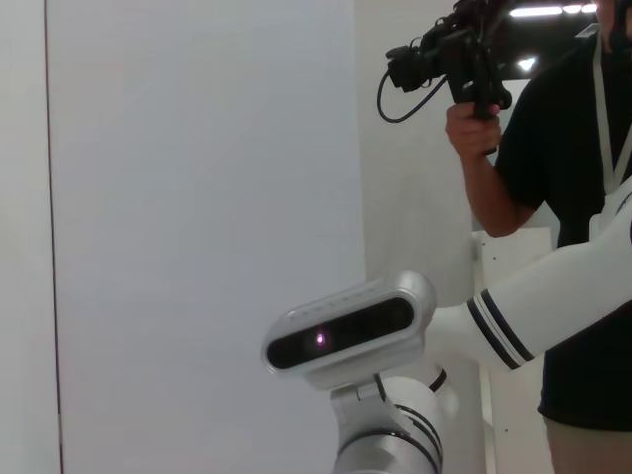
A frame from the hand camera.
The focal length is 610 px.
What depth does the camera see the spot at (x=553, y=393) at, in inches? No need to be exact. 40 in
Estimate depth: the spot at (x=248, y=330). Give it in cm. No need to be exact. 77 cm
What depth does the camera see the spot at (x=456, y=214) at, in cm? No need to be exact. 177 cm
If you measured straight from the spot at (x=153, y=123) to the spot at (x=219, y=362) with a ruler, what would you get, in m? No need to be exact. 0.31 m
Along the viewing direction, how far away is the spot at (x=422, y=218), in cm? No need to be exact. 176 cm
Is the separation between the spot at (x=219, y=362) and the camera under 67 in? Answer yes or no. yes
